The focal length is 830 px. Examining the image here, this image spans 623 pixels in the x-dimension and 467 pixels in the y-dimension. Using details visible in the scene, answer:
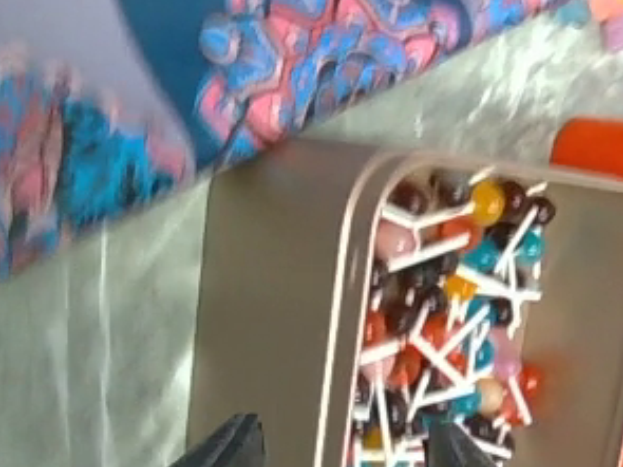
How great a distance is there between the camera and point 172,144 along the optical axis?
0.685ft

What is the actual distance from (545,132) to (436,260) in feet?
0.329

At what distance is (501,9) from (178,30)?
0.414 ft

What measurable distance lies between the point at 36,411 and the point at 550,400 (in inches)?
9.22

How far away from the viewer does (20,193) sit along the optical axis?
0.185 m

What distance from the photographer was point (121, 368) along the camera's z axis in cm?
22.3

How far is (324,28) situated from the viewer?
0.801 ft

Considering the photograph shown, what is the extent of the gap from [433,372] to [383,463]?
0.133 ft

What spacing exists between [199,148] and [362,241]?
0.157ft

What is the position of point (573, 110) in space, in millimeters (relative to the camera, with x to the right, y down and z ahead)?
(118, -55, 373)

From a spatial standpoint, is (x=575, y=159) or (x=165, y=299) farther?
(x=575, y=159)

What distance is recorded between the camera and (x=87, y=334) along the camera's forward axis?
0.215 metres

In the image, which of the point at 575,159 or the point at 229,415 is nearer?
the point at 229,415

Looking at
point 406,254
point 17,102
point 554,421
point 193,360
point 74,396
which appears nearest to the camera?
point 17,102

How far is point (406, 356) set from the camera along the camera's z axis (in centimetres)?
29.4

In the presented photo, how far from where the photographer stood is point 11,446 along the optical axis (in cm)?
20.4

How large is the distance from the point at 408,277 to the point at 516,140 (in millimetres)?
92

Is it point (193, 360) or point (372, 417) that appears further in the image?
point (372, 417)

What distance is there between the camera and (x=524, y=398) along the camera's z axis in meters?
0.366

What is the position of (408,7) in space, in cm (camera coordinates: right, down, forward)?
(3.1, -6.9, 26.5)

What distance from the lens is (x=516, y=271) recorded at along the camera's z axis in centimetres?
34.1

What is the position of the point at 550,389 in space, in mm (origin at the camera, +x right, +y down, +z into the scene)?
(107, 70, 360)

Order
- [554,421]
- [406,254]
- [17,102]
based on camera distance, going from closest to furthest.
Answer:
[17,102] < [406,254] < [554,421]
